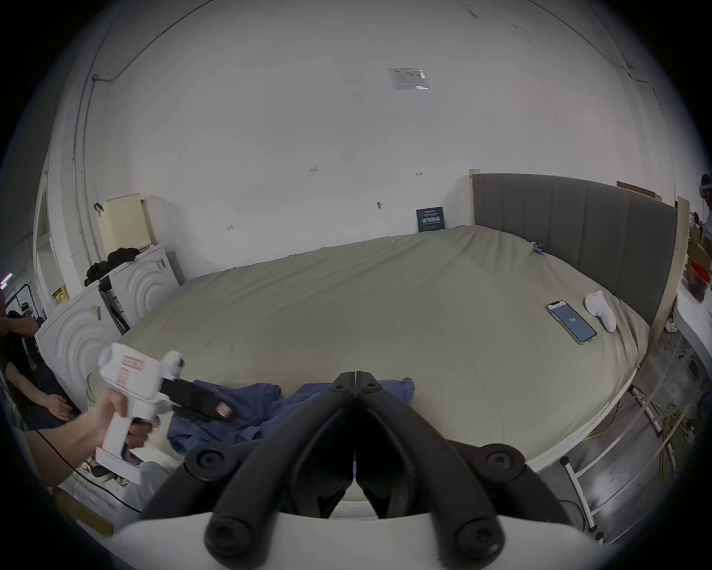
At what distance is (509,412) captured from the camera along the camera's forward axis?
0.715ft

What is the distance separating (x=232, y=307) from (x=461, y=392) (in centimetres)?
74.5

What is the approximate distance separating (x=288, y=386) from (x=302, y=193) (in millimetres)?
1102

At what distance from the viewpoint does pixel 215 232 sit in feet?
4.03

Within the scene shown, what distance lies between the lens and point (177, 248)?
1260 millimetres

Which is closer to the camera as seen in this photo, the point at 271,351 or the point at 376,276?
the point at 271,351

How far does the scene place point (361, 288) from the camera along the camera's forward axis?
24.93 inches

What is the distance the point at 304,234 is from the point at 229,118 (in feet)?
3.14

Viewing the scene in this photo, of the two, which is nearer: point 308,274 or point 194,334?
point 194,334

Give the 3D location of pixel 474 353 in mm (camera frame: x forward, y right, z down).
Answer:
(336, 217, 126)

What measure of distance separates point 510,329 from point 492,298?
0.12m

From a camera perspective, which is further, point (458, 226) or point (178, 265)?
point (178, 265)

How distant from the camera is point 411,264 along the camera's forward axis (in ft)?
2.39

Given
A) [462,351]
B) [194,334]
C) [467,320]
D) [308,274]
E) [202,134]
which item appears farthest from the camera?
[202,134]

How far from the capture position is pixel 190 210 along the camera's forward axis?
1.15m

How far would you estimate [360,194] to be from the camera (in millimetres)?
1161

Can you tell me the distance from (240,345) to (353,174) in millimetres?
1051

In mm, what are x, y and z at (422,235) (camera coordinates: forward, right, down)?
(1037, 343, -256)

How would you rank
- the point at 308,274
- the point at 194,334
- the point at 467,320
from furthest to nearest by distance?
the point at 308,274, the point at 194,334, the point at 467,320

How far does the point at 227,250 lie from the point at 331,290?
1070mm

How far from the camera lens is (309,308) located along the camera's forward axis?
584 millimetres

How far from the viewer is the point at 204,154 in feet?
3.23

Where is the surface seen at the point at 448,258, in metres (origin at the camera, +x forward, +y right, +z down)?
(0.712, 0.332, -0.098)
